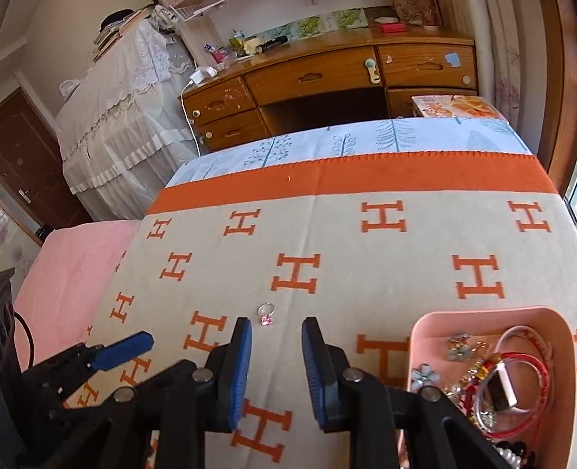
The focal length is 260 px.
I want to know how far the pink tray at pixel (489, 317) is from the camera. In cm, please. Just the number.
12.7
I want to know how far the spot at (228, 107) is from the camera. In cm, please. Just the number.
98.4
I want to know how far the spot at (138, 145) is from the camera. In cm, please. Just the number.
114.1
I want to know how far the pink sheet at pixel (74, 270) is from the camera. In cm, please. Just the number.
75.8
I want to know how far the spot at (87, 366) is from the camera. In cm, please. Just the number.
13.8
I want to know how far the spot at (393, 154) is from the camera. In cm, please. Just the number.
31.8
